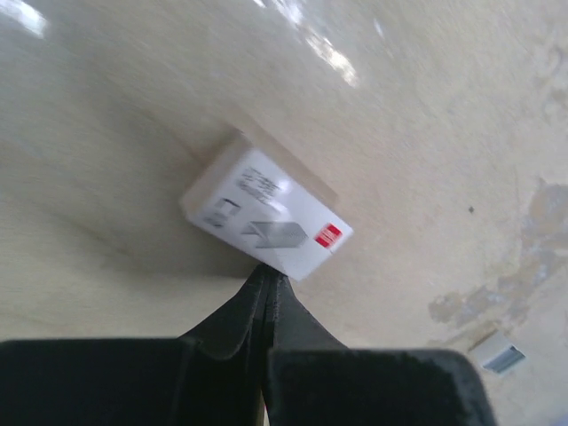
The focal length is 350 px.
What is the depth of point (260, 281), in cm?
12.0
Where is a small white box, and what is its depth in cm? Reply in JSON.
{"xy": [245, 200], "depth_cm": 10.5}
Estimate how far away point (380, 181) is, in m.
0.140
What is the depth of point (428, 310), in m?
0.216
